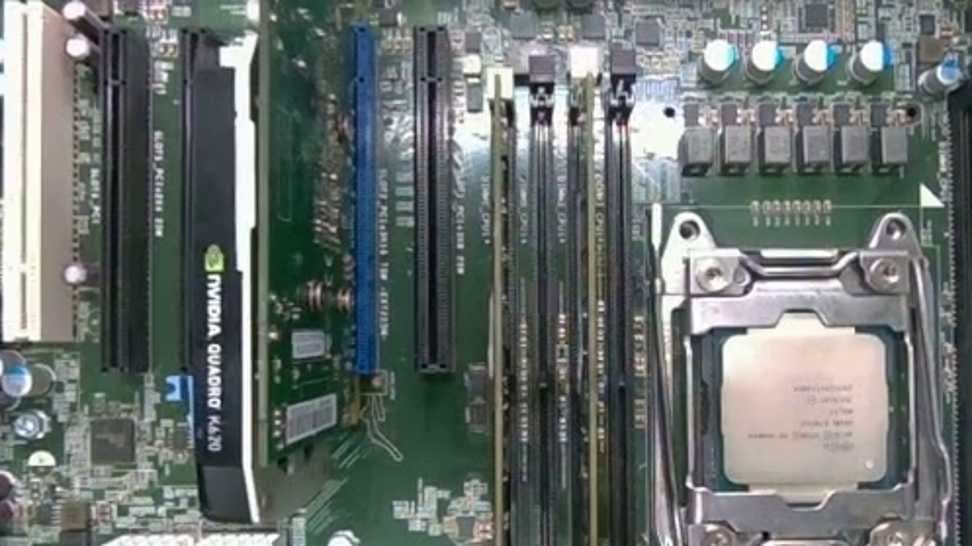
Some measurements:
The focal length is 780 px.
**Question:** Which is it in the photo: is the CPU to the left or to the right of the ram?
**Answer:** right

**Question:** is the CPU more than 6 cm across
Reply YES or NO.
**Answer:** NO

